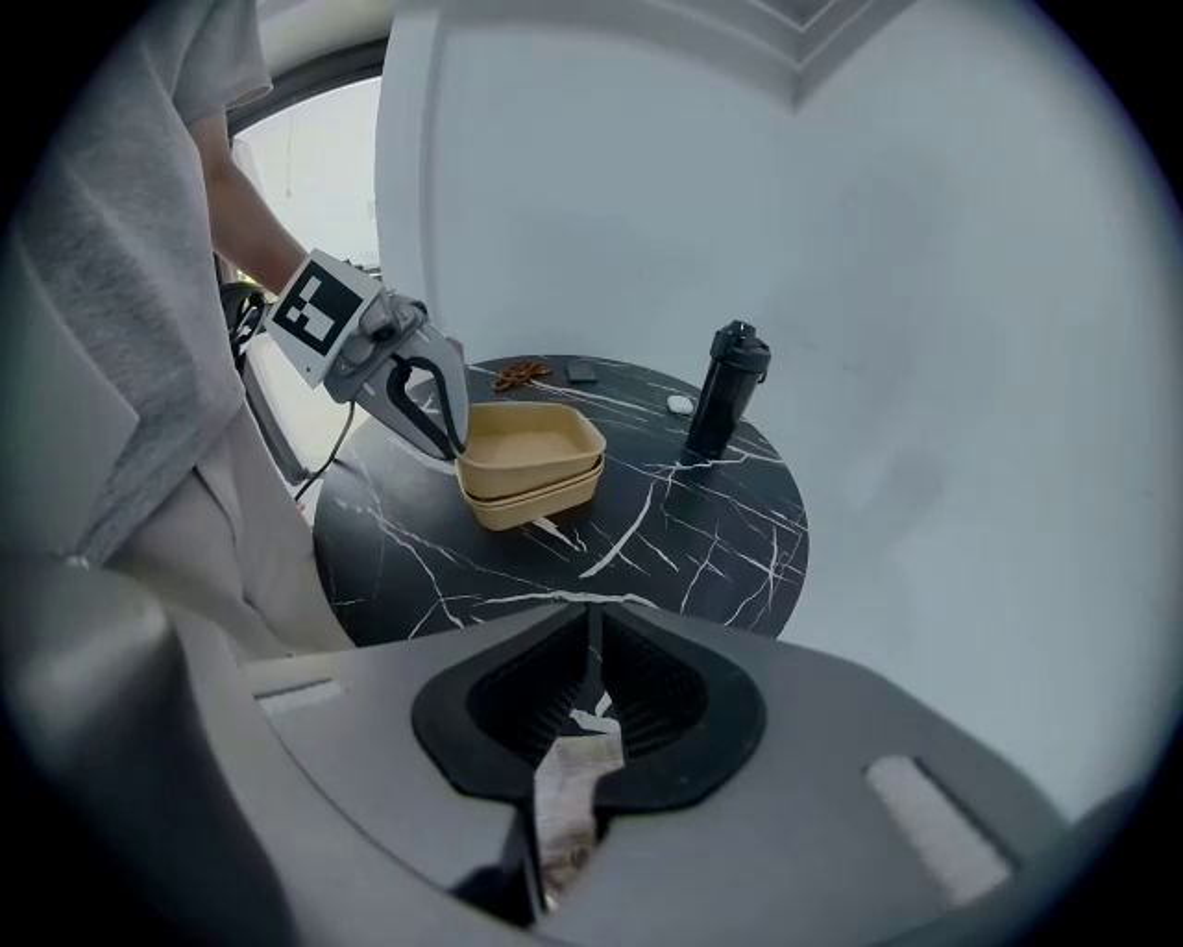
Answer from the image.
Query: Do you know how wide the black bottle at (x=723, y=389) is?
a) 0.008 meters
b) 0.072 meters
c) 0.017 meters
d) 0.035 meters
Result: b
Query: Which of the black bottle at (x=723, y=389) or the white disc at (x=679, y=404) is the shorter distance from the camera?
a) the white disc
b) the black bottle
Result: b
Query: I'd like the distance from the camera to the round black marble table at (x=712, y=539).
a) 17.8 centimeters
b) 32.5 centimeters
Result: b
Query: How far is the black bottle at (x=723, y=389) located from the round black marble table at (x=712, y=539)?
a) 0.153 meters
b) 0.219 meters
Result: b
